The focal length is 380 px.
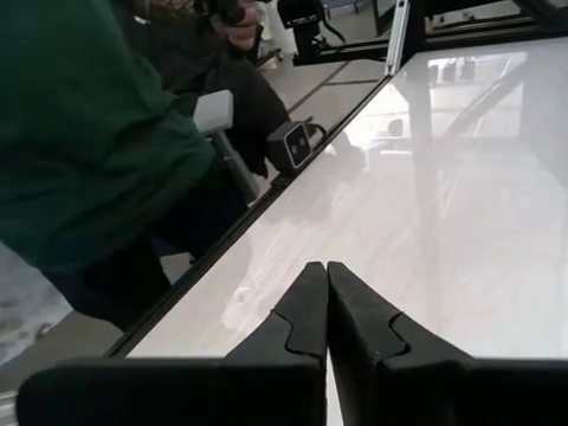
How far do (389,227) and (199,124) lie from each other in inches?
25.62

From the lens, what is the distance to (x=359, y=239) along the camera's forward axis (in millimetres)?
345

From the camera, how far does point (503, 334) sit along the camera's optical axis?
23.5 cm

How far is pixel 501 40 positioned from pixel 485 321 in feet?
1.96

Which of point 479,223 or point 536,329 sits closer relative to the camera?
point 536,329

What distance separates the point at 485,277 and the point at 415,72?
473mm

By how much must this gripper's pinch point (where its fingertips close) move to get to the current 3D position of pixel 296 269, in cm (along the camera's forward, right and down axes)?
(22.7, -0.1, 3.0)

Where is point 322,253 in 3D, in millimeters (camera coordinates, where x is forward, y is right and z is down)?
(342, 34, 36)

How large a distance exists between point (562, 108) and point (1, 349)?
2148 millimetres

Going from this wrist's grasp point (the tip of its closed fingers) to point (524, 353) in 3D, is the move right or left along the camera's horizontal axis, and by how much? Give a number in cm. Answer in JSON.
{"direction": "right", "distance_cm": 13.1}

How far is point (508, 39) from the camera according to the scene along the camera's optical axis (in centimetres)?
64.3

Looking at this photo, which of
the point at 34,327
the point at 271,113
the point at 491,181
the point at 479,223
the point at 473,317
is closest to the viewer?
the point at 473,317

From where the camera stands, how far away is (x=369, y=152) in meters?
0.47

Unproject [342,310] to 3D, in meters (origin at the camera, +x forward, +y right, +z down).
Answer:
(0.079, 0.012, 0.020)

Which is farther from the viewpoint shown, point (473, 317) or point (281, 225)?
point (281, 225)

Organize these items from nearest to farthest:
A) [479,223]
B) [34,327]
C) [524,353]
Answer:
[524,353] → [479,223] → [34,327]

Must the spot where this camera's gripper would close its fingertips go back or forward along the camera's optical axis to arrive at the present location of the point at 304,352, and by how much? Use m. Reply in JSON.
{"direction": "back", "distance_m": 0.050}

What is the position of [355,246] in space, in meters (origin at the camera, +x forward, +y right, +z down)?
(0.338, 0.064, 0.030)

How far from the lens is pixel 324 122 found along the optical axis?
592 millimetres

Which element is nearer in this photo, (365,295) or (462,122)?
(365,295)

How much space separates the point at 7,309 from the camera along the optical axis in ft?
5.49

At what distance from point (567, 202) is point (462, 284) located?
0.414 ft

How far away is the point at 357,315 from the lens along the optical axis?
0.07 m

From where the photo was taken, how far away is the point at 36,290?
1.72 metres

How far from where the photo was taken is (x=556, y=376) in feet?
0.11

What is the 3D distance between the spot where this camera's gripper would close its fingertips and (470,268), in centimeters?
21.9

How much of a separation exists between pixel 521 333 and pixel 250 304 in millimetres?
194
